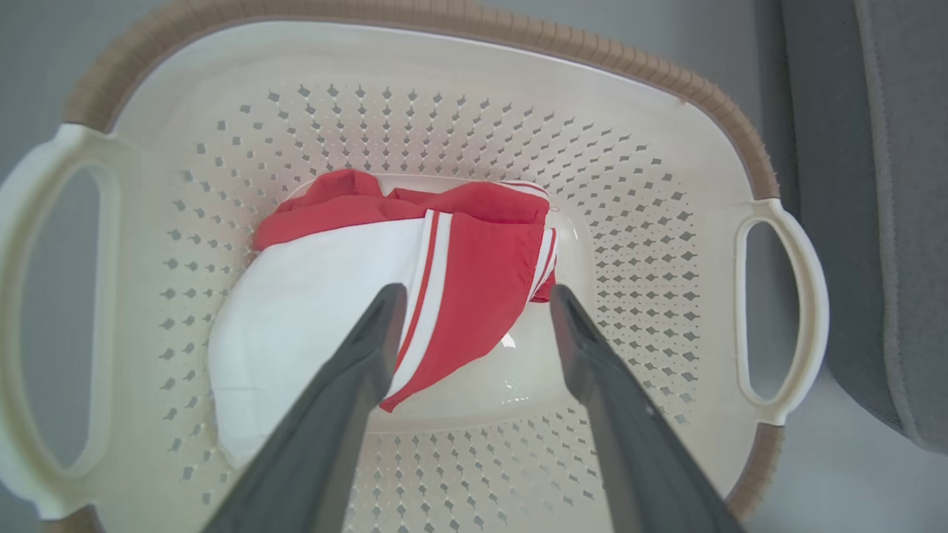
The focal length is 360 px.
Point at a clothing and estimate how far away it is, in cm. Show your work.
Location: (459, 243)
Opposite edges: (208, 345), (544, 227)
Size in pixels = √((544 - 208)² + (345 - 227)²) = 356 px
True size ≈ 19.7 cm
Distance = focal length · true size / size in pixels = 360 · 19.7 / 356 = 19.9 cm
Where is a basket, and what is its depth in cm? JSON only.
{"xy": [248, 95], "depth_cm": 15.0}
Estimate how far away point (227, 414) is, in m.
0.178
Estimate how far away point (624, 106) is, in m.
0.184
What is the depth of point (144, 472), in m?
0.120
